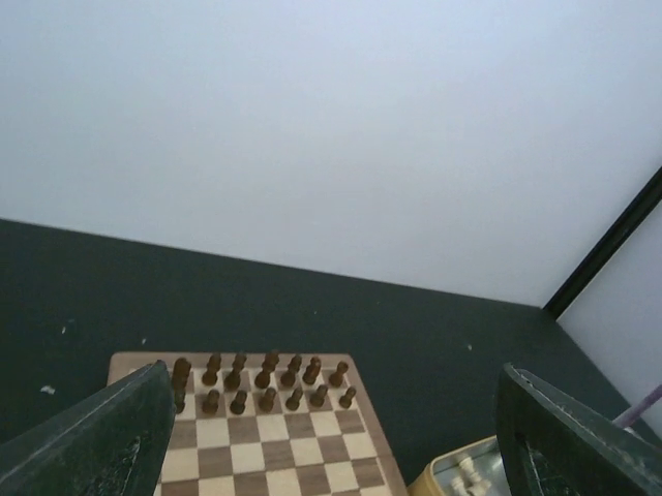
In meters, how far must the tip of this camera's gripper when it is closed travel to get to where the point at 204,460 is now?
0.336

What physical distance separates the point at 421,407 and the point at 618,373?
0.533 meters

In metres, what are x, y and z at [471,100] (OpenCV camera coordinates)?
(0.217, -0.236, 0.632)

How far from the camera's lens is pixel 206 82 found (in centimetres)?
54.0

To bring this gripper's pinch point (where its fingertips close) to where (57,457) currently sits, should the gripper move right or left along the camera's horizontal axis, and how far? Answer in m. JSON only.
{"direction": "left", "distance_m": 0.040}

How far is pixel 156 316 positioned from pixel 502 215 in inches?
24.92

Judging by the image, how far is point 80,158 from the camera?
1.847ft

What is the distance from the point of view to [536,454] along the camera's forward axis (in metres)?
0.079

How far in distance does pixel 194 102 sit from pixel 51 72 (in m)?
0.171

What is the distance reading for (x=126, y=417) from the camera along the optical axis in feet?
0.247

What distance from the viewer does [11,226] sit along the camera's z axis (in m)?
0.561

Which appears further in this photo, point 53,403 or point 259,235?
point 259,235

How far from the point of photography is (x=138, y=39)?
1.628 feet

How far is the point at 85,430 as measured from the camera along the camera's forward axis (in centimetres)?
6.4

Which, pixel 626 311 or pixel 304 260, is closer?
pixel 304 260

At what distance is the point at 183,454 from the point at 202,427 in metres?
0.031

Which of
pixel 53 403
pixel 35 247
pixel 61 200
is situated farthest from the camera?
pixel 61 200

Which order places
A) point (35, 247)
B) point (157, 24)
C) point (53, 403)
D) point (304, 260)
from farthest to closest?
point (304, 260)
point (35, 247)
point (157, 24)
point (53, 403)

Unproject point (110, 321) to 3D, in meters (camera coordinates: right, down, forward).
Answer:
(-0.268, 0.085, 0.486)

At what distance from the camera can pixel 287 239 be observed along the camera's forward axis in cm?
71.4

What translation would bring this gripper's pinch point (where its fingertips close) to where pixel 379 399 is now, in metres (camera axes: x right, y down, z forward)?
(0.061, 0.162, 0.437)

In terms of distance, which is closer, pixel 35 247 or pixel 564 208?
pixel 35 247

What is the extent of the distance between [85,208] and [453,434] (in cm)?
61.8

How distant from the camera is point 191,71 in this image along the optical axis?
529 mm

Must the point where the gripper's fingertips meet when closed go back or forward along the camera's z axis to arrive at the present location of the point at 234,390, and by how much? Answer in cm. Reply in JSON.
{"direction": "forward", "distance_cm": 34.5}

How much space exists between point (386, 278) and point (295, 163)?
0.312 metres

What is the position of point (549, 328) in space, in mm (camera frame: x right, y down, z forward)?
(465, 165, 861)
